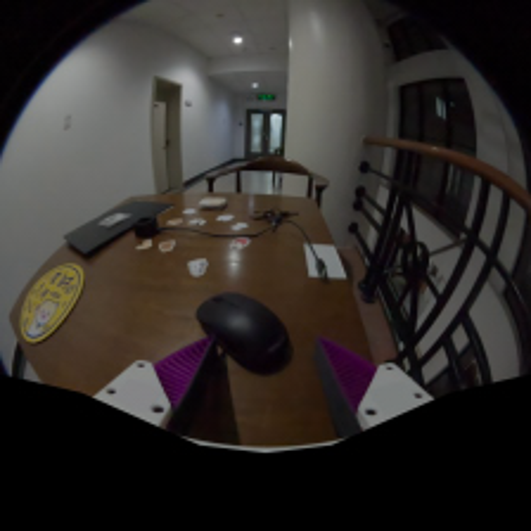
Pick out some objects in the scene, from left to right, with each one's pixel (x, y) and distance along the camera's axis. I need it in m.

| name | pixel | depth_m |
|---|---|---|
| black laptop | [117, 221] | 0.437 |
| small paper sticker | [145, 245] | 0.366 |
| black cylindrical object | [145, 228] | 0.383 |
| small paper sticker | [164, 247] | 0.360 |
| small paper sticker | [197, 266] | 0.313 |
| white small box | [209, 202] | 0.524 |
| small paper sticker | [240, 242] | 0.380 |
| black computer mouse | [245, 328] | 0.169 |
| wooden chair | [278, 164] | 1.209 |
| white paper card | [328, 254] | 0.358 |

